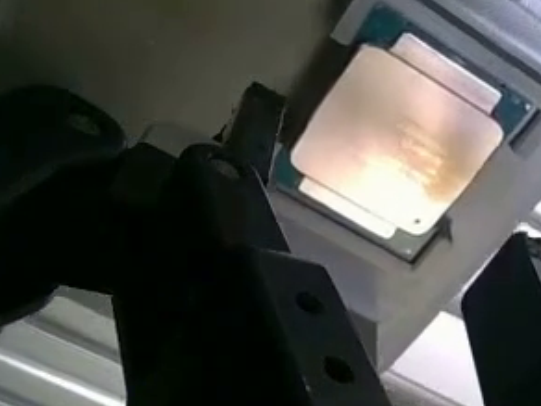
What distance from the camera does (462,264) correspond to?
20.7cm

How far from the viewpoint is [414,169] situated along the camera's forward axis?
17.9 centimetres

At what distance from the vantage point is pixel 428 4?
0.168 meters

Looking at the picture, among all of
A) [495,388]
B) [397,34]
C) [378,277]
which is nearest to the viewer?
[495,388]

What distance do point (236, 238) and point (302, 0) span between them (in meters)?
0.095

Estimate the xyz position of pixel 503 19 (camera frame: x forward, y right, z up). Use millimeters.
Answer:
(172, 56, 44)

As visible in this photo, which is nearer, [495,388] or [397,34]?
[495,388]

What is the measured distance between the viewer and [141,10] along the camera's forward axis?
0.601ft

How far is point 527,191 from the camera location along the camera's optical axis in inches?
7.59

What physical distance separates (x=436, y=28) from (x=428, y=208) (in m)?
0.046

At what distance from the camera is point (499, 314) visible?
0.141 metres

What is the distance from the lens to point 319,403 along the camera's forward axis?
0.234 ft

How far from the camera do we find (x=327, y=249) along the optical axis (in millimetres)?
210

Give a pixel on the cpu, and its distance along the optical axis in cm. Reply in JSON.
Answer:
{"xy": [397, 138], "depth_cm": 17.5}

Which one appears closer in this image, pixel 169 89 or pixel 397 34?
pixel 397 34

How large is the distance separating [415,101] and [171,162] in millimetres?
74

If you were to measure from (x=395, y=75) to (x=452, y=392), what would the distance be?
0.126 metres

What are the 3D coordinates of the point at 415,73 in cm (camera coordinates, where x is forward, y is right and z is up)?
(16.7, 3.4, 3.0)
